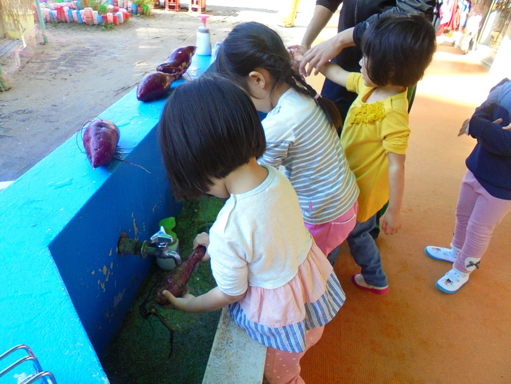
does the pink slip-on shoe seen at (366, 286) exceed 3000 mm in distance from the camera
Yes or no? no
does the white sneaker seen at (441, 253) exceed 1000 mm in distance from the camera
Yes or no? yes
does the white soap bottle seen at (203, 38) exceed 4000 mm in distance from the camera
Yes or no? no
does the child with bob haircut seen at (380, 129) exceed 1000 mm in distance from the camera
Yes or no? yes
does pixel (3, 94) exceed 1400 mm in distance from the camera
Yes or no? yes
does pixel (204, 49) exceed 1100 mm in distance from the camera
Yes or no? yes
